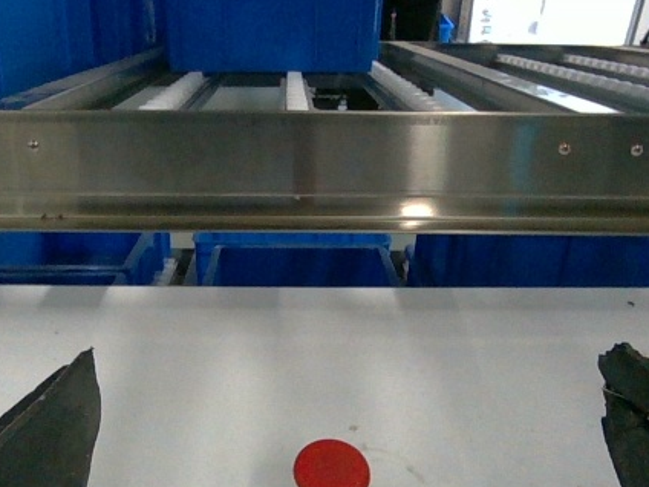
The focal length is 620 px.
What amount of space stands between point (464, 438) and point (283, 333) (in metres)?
0.165

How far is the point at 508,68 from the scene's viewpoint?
127.6 cm

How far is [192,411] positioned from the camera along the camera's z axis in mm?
428

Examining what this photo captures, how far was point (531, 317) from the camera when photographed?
1.795 feet

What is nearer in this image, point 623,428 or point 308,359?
point 623,428

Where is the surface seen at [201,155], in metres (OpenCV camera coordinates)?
(-0.093, -0.066, 0.463)

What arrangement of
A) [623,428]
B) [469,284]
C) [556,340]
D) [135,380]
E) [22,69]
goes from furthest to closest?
[469,284]
[22,69]
[556,340]
[135,380]
[623,428]

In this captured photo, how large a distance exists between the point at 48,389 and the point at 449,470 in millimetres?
353

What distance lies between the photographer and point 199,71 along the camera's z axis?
0.942 m

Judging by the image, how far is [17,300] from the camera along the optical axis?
533 mm

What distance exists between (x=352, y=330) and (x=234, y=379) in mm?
111

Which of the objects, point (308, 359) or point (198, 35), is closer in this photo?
point (308, 359)

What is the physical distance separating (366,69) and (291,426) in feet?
2.207

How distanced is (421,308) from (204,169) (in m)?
0.224

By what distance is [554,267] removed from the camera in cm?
86.7

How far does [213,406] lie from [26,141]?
0.783 ft

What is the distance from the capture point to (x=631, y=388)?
0.096m

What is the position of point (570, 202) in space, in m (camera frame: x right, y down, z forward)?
(0.193, -0.032, 0.502)

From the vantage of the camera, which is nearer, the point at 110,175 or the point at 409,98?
the point at 110,175

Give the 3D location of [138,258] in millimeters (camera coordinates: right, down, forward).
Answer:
(-354, 28, 1166)

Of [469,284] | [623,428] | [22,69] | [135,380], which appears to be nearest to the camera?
[623,428]

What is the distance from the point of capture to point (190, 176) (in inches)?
18.50

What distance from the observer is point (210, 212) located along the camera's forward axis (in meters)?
0.489
